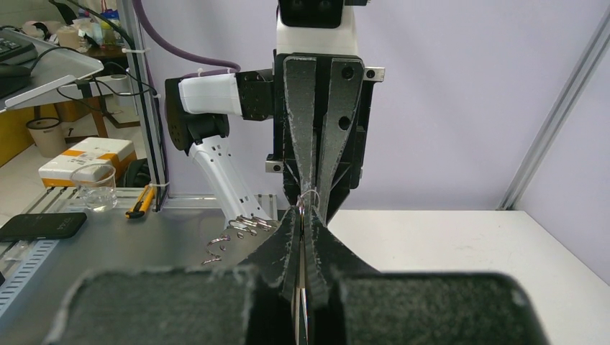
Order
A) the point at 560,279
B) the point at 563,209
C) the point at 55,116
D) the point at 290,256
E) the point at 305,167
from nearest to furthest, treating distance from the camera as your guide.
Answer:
1. the point at 290,256
2. the point at 305,167
3. the point at 560,279
4. the point at 563,209
5. the point at 55,116

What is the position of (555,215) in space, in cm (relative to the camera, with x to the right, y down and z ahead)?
(66.6, 10.9, 81.8)

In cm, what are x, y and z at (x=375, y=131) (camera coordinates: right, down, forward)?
(17.6, -11.0, 77.7)

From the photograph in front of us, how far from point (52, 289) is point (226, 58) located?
21.42 inches

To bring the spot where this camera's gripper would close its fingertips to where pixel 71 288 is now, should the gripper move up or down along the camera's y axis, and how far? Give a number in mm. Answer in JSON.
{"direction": "down", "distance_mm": 189}

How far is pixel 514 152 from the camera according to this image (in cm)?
86.2

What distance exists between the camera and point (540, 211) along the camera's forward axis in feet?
2.834

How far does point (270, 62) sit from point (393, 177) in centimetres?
45.1

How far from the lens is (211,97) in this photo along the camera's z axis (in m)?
0.446

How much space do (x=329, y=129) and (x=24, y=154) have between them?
9.630 ft

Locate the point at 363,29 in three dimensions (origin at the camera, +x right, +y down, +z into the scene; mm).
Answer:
(121, -303, 645)

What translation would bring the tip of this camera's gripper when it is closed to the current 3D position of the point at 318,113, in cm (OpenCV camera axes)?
(1.0, -5.9, 6.0)

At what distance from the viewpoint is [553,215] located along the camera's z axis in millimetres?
825

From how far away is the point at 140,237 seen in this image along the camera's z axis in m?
0.680

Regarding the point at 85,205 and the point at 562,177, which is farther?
the point at 562,177

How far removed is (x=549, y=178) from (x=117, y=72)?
1.097 meters

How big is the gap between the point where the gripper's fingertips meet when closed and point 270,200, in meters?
0.689

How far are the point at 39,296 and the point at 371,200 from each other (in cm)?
76.1

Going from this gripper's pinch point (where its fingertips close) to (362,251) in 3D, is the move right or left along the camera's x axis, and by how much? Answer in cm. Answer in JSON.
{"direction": "right", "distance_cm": 13.2}

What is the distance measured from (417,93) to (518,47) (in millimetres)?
243

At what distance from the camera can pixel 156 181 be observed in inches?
30.24

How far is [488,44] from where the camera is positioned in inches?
27.21

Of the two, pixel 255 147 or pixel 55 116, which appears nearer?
pixel 255 147

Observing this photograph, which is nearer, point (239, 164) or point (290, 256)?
point (290, 256)

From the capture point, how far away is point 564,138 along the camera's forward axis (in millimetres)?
795

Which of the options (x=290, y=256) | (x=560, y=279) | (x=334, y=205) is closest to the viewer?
(x=290, y=256)

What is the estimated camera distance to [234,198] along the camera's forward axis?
52.6 centimetres
